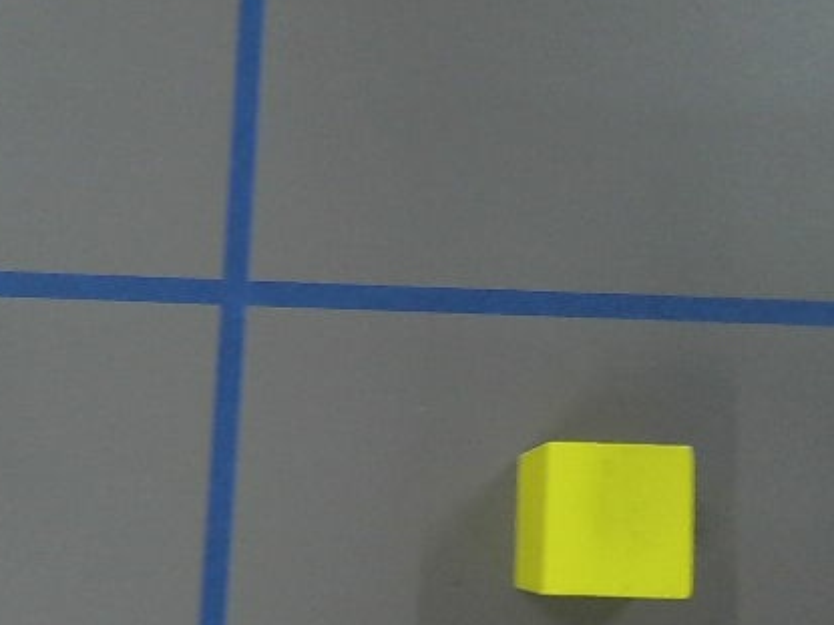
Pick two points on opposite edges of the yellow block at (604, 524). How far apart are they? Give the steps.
Real span ≈ 5.0 cm
Edge pixels: (603, 596), (607, 445)
Span in the image = √((607 − 603)² + (596 − 445)²) = 151 px
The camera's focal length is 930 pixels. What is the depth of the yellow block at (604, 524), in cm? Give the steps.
Depth = focal length × real span ÷ span in the image = 930 × 5.0 ÷ 151 = 30.8 cm
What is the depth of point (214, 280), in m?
0.360
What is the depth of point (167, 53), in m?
0.366
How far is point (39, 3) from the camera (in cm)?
36.6
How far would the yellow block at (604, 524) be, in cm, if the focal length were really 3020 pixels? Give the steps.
Depth = focal length × real span ÷ span in the image = 3020 × 5.0 ÷ 151 = 100.0 cm
